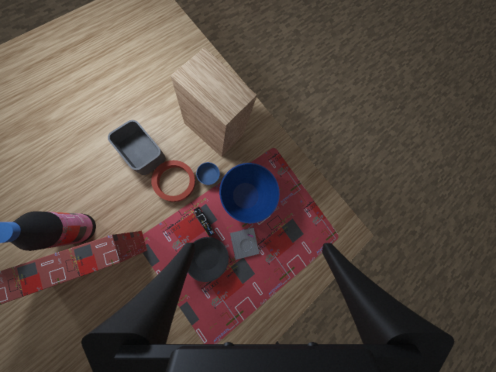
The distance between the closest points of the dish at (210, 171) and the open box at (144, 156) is 3 inches.
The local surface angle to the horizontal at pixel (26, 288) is 0 degrees.
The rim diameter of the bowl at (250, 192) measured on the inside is 5 inches.
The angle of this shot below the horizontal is 77 degrees.
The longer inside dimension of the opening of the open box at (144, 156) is 4 inches.
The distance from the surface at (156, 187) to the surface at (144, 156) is 4 inches.
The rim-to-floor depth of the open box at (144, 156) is 2 inches.
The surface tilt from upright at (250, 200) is 90 degrees.
